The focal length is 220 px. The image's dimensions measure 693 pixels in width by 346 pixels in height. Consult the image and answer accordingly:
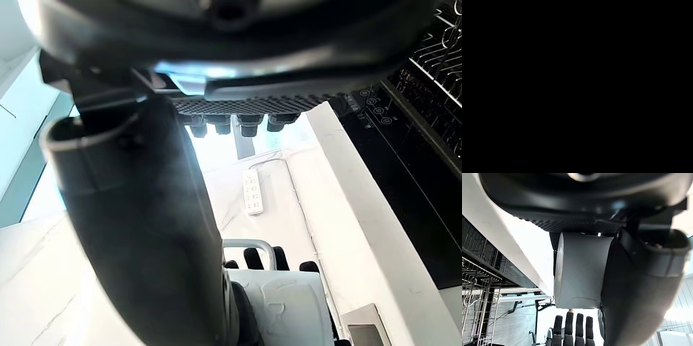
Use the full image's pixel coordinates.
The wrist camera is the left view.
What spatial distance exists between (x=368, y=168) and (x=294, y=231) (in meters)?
0.548

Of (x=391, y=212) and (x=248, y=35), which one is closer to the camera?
(x=248, y=35)

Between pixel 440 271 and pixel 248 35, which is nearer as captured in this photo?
pixel 248 35

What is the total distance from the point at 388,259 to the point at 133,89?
0.834 feet

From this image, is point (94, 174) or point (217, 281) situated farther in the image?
point (217, 281)

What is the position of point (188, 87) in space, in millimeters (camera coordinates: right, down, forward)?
(-13, -26, 63)

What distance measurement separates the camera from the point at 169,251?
2.37 inches

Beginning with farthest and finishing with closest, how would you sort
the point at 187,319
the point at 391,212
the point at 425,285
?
1. the point at 391,212
2. the point at 425,285
3. the point at 187,319

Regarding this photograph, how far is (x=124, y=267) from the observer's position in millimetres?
56

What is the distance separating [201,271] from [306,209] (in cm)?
73.9

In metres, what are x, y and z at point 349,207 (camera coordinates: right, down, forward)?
(0.130, 0.035, 0.249)

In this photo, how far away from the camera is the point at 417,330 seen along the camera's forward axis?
7.00 inches

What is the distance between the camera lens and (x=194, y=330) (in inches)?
2.77

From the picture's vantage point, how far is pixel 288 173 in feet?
3.099

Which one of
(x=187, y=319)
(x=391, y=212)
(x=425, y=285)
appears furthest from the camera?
(x=391, y=212)

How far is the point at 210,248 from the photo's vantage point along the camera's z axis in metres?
0.073

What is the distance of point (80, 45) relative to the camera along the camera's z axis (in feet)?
0.152

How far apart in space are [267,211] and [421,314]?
0.700 m

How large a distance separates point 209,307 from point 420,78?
53.9cm

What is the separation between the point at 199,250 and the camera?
0.221 ft

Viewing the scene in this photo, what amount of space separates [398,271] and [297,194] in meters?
0.662

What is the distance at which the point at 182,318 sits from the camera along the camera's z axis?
6.7cm

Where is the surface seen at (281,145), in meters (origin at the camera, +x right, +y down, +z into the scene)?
(0.223, -0.146, 1.030)
